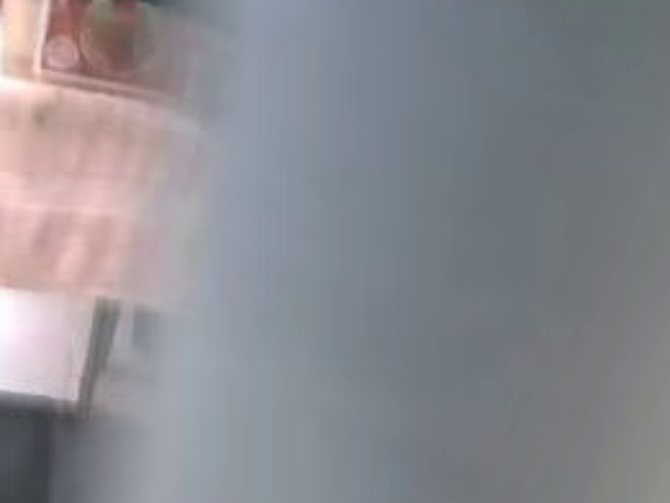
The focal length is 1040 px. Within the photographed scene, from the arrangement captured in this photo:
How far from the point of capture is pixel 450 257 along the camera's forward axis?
4.9 centimetres

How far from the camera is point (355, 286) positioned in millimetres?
48

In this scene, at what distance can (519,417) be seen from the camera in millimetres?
48

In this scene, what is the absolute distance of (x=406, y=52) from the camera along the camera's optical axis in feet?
0.183

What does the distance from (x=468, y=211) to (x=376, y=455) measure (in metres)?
0.012

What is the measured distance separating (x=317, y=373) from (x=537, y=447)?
1.0cm

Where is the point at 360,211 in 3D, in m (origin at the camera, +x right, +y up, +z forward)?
(0.001, 0.002, 0.049)

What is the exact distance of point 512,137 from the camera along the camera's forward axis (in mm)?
52

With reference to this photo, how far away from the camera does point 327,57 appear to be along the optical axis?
2.20 inches

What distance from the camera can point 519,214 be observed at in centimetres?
4.9

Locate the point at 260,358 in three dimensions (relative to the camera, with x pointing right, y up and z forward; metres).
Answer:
(-0.003, -0.005, 0.047)

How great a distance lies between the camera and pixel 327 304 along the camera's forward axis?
48 mm

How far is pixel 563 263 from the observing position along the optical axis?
0.162ft

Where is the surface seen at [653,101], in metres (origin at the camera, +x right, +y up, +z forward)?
(0.016, 0.008, 0.057)
